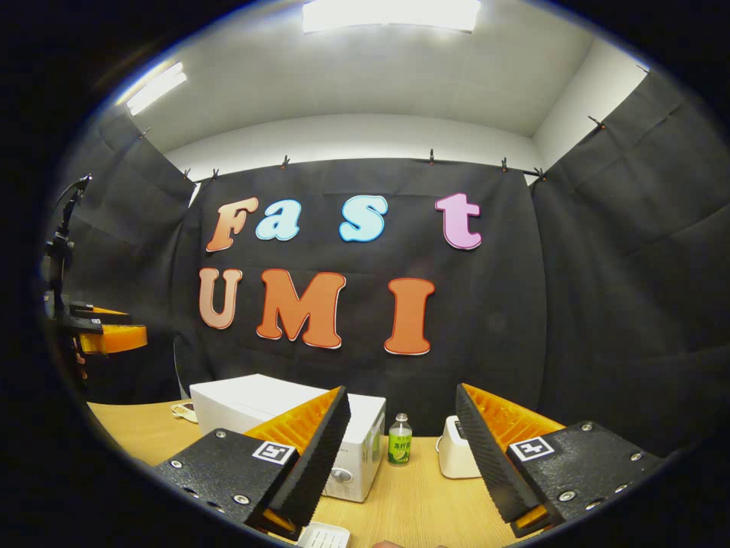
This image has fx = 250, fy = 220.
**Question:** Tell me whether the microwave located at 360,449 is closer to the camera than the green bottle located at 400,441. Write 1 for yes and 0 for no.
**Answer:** 1

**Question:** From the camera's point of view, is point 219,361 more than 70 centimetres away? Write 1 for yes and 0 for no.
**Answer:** 1

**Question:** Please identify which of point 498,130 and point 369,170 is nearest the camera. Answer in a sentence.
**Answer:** Point 369,170 is nearer.

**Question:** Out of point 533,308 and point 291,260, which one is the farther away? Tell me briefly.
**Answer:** point 291,260

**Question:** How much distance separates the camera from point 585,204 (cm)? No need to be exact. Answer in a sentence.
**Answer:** The depth is 59 centimetres.

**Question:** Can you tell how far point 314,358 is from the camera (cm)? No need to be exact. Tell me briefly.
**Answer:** 84 centimetres, roughly.

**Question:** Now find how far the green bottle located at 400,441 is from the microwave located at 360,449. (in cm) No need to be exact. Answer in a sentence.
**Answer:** They're about 28 centimetres apart.

